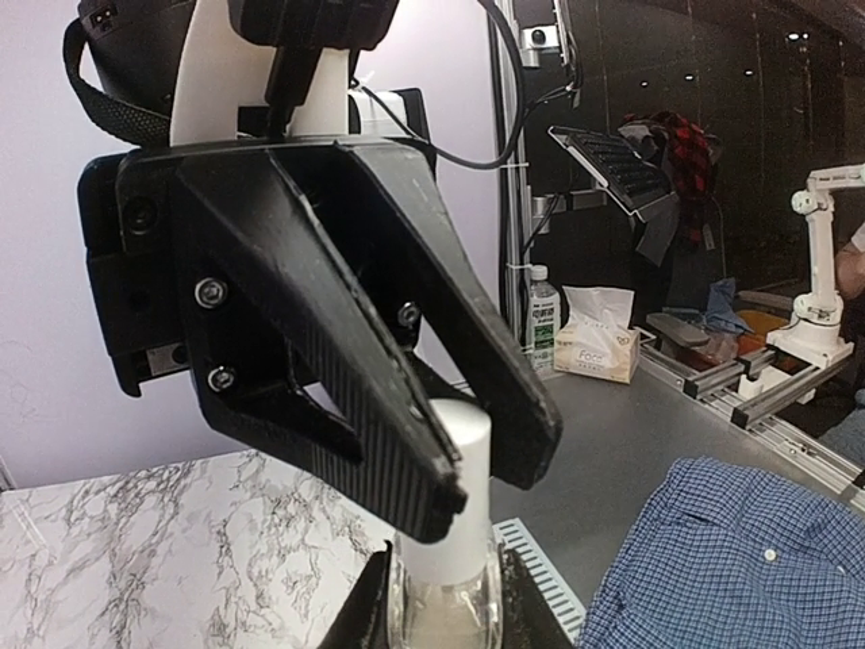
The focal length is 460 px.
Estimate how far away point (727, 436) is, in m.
0.56
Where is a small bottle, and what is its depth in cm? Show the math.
Location: (545, 300)
Opposite edges: (541, 372), (547, 270)
Apparent size = √((547 - 541)² + (372 - 270)²) = 102 px
True size ≈ 18.2 cm
Distance from the camera = focal length · true size / apparent size = 460 · 18.2 / 102 = 82.1 cm
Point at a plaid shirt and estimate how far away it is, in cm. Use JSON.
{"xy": [737, 557], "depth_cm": 35.4}
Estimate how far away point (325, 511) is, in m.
0.51
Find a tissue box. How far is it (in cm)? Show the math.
Location: (596, 345)
Opposite edges: (592, 376), (608, 289)
Apparent size = √((608 - 592)² + (376 - 289)²) = 88 px
True size ≈ 15.1 cm
Distance from the camera = focal length · true size / apparent size = 460 · 15.1 / 88 = 78.9 cm
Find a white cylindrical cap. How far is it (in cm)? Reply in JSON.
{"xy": [452, 561], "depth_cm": 7.5}
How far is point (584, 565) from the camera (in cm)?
40.7
